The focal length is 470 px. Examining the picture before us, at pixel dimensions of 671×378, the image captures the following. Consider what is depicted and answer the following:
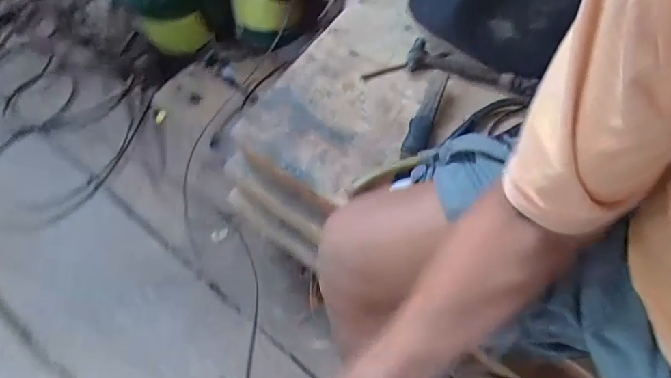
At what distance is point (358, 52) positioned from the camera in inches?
25.74

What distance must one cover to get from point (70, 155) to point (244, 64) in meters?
0.449

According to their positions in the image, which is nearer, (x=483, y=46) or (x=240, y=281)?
(x=483, y=46)

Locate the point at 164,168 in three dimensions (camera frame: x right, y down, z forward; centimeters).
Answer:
(-35.3, -4.2, 96.5)

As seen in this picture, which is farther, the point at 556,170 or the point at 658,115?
the point at 556,170

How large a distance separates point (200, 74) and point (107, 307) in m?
0.540

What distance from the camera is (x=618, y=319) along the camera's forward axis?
398 mm

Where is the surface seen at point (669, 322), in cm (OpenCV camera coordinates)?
(25.2, 10.1, 35.0)

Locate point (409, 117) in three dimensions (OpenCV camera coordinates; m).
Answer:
(0.096, -0.092, 0.603)

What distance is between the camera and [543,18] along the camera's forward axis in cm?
55.6

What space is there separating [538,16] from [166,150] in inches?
29.23

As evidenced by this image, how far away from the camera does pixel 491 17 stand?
1.919 feet

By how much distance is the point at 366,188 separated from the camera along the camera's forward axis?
565mm

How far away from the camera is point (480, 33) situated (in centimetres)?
60.9

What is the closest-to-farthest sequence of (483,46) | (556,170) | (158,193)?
(556,170) < (483,46) < (158,193)

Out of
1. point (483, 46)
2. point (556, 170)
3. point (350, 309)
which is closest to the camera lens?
point (556, 170)

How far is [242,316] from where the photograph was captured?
820 mm

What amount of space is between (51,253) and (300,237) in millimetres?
503

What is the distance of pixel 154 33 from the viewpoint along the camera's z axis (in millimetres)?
1164

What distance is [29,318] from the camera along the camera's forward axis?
0.814 metres

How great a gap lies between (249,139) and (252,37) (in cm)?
60.7

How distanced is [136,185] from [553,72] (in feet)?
2.728

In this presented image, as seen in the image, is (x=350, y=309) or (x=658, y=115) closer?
(x=658, y=115)
